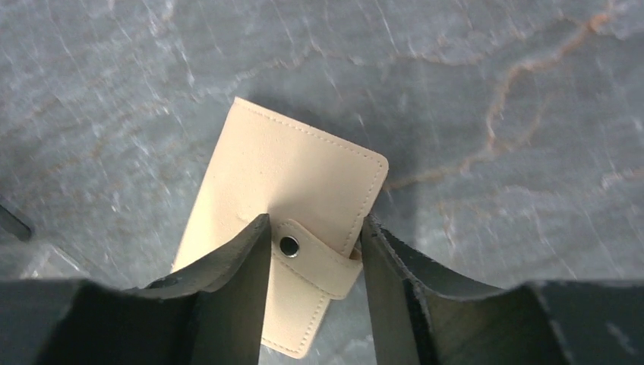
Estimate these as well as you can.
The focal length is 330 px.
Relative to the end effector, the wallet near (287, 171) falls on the left.
